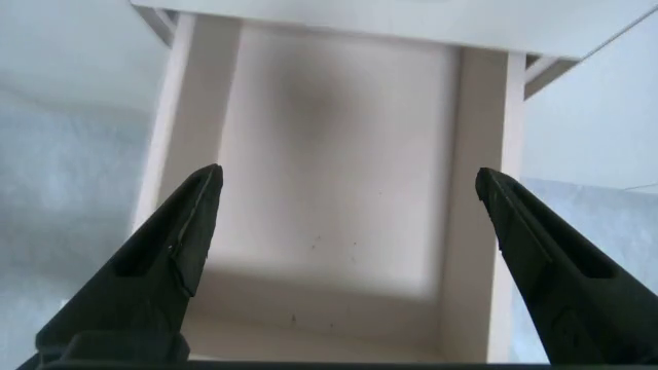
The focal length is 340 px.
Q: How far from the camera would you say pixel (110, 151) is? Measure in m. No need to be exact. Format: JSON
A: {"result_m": 0.81}
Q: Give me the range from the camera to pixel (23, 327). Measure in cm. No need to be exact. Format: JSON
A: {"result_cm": 80}
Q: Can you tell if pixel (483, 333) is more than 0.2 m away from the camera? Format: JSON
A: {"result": true}
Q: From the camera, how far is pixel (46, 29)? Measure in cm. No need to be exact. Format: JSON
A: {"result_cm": 34}
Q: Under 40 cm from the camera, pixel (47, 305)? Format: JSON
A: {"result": false}
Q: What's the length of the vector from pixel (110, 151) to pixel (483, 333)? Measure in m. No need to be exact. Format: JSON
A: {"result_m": 0.87}
